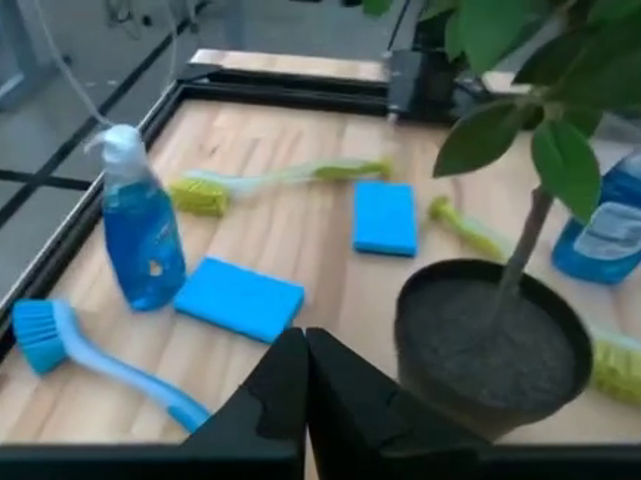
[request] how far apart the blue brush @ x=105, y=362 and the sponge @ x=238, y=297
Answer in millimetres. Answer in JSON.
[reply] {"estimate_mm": 126}
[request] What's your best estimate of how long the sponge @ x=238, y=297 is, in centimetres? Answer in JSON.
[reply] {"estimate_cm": 11}
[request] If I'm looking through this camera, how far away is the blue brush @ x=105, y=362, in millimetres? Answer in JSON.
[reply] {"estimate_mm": 381}
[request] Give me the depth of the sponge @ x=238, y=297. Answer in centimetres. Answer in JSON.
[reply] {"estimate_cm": 43}
